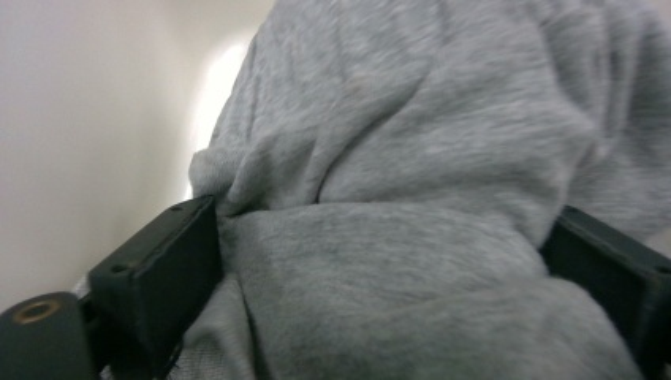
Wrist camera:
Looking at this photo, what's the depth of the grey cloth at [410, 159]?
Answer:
2.8in
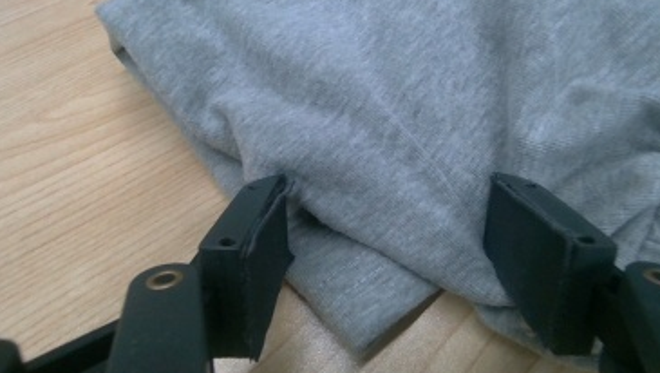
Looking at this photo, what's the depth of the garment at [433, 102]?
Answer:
3.7in
